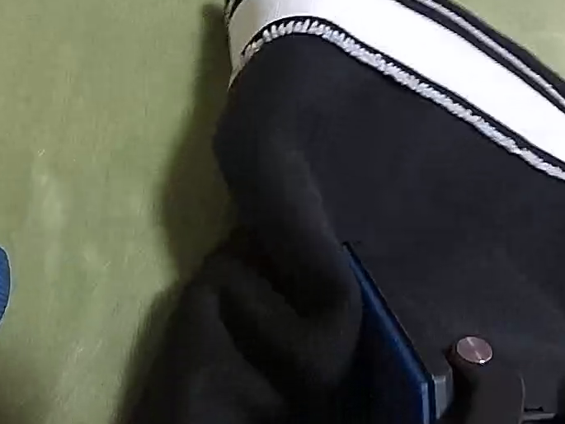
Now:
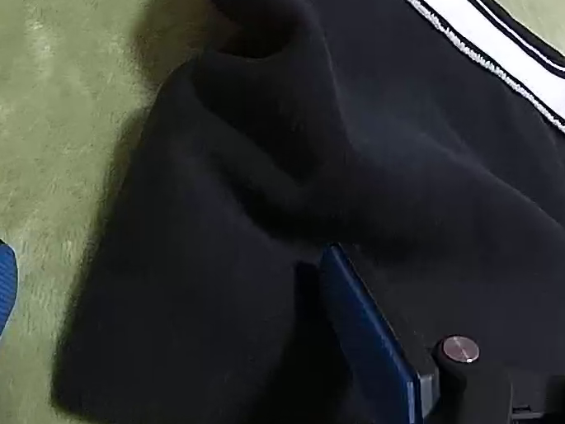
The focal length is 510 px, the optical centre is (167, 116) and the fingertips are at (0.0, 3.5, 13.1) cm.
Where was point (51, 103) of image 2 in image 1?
[60, 288]
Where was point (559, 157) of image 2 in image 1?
out of view
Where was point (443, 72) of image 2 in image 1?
[515, 206]
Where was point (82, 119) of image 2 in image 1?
[95, 309]
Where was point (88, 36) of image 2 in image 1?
[105, 191]
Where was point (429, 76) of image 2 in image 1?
[500, 222]
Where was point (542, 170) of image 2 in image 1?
out of view
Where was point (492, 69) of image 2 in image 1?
out of view
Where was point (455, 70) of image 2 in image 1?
[528, 196]
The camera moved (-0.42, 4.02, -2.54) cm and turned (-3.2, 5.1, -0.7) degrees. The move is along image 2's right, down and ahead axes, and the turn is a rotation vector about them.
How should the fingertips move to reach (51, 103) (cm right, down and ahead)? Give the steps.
Same point in image 1: (60, 288)
Lens distortion: noticeable, but triangulation still works here
With the camera's turn undone = (60, 288) rotated by (3.2, -5.1, 0.7) degrees = (12, 259)
Shift in y = 259 - 103 = 156 px
Pixels from centre = 259 - 116 = 143 px
Depth = (focal length * move down - pixels from centre * move ahead) / shift = (510 * 4.02 - 143 * (-2.54)) / 156 = (2050.2 - (-363.22)) / 156 = 2413.42 / 156 = 15.5 cm
Right of the camera = (x - centre x) * depth / focal length = (51 - 167) * 15.5 / 510 = -3.5 cm
Down from the camera = (y - centre y) * depth / focal length = (103 - 116) * 15.5 / 510 = -0.4 cm
From the fingertips = (right, down, depth) - fingertips = (-3.5, -0.4, 15.5) - (0.0, 3.5, 13.1) = (-3.5, -3.9, 2.4) cm
Between the fingers? no
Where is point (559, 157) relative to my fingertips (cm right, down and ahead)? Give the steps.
Same point in image 1: out of view, so can't triangulate
Depth by eye ≈ 19.7 cm
Right of the camera ≈ 19.4 cm
Down from the camera ≈ 2.0 cm
From the fingertips = (right, down, depth) - fingertips = (19.4, 2.0, 19.7) - (0.0, 3.5, 13.1) = (19.4, -1.5, 6.6) cm
Between the fingers? no
